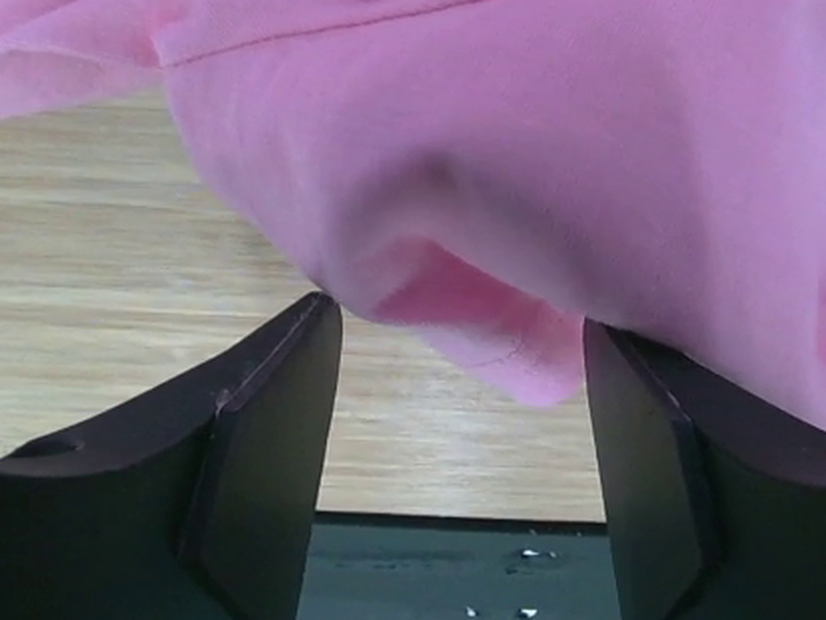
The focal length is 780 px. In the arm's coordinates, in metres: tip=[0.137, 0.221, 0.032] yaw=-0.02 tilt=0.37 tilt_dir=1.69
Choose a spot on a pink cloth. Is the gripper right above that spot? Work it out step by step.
Pink cloth: pixel (696, 46)
Where the gripper would land: (457, 316)
Error right in the image: about 0.036 m
Error up in the image: about 0.056 m
Image right, in the arm's axes = (cos(yaw), sin(yaw)) = (cos(-0.02), sin(-0.02)) = (1.000, -0.020)
Image up, in the arm's axes = (-sin(yaw), cos(yaw)) = (0.020, 1.000)
Move = error right * image right + error up * image up = 0.036 * (1.000, -0.020) + 0.056 * (0.020, 1.000) = (0.037, 0.055) m
Target = tip + move = (0.137, 0.221) + (0.037, 0.055) = (0.174, 0.276) m
Distance to move = sqrt(0.037^2 + 0.055^2) = 0.066 m
Lined up (within 0.02 m)? 0.066 >= 0.02, so no
